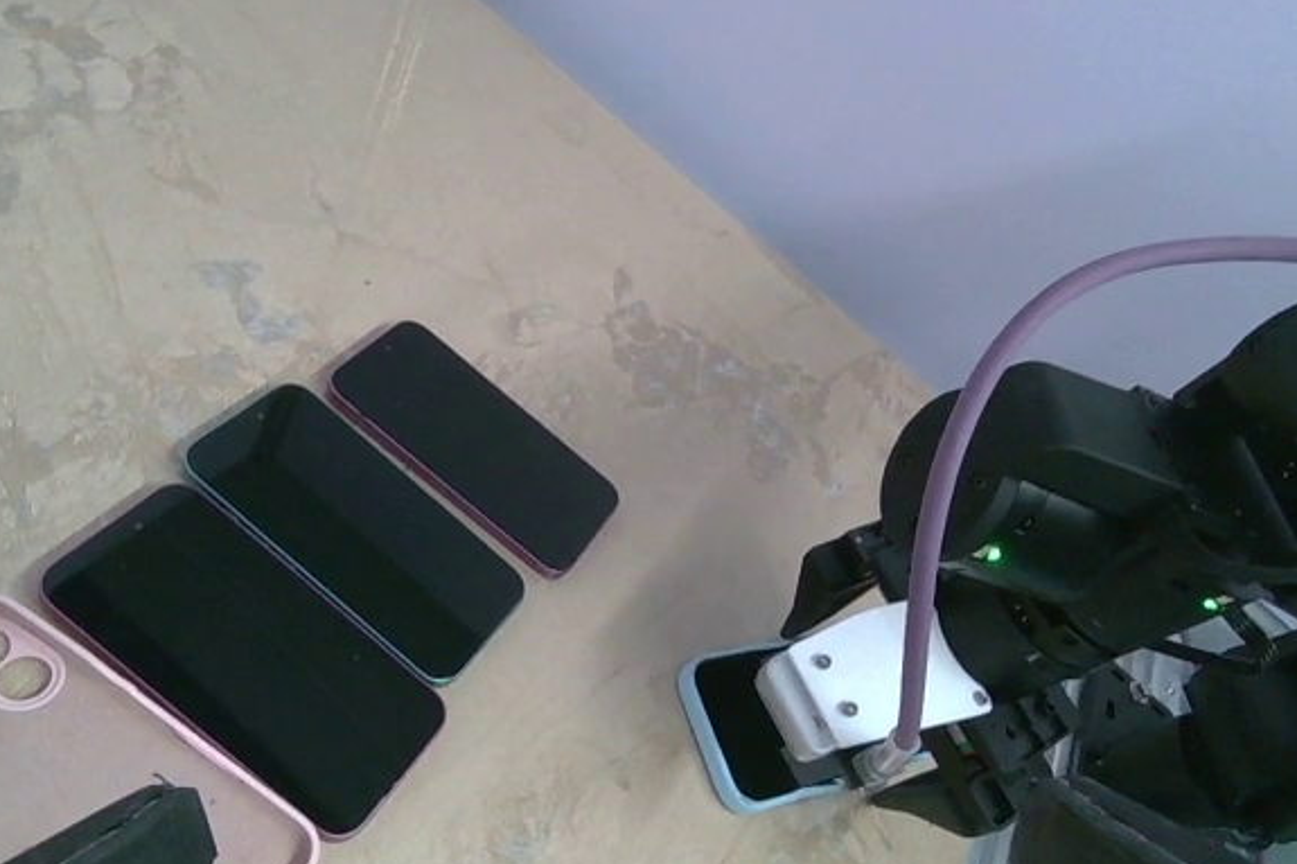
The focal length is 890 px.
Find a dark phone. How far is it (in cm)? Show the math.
Position in the image: (172, 589)
Edge pixels: (101, 530), (398, 777)
Span in the image = sqrt((398 - 101)^2 + (777 - 530)^2) = 386 px
Actual span ≈ 14.4 cm
Distance from the camera = focal length * actual span / span in the image = 890 * 14.4 / 386 = 33.2 cm
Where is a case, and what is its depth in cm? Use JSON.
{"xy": [12, 736], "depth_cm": 28.4}
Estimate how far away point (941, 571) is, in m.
0.364
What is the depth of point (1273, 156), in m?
0.565
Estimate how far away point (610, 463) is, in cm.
48.1
